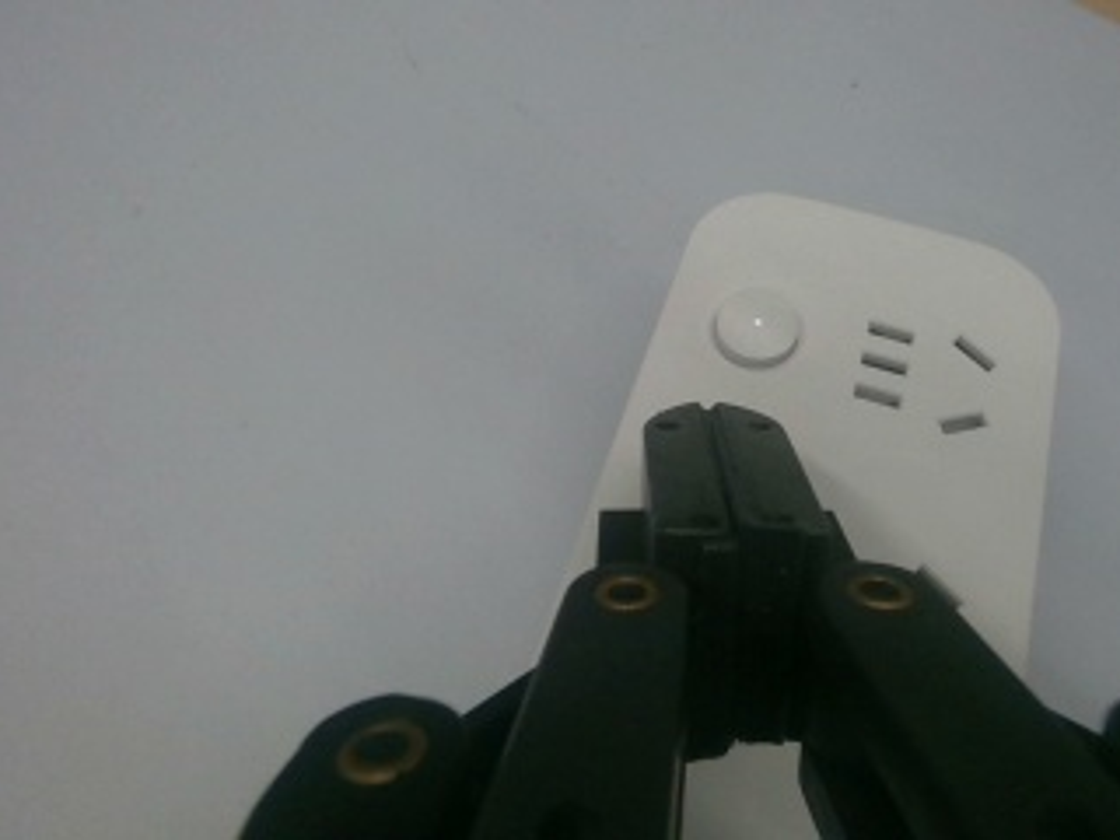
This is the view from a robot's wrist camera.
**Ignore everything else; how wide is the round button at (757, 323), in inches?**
0.6 in

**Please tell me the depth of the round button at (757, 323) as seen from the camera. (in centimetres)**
13.2 cm

